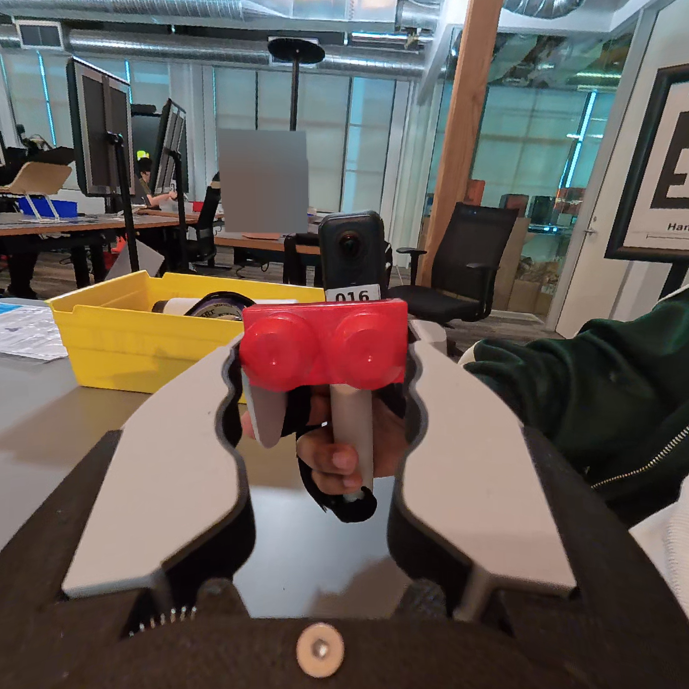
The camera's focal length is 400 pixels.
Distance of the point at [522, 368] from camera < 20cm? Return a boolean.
false
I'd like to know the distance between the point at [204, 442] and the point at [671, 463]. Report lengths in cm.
36.5
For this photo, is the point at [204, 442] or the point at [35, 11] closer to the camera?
point at [204, 442]
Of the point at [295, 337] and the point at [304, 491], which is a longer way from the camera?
point at [304, 491]
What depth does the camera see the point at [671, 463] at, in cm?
31.0
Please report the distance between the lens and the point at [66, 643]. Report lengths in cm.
4.9
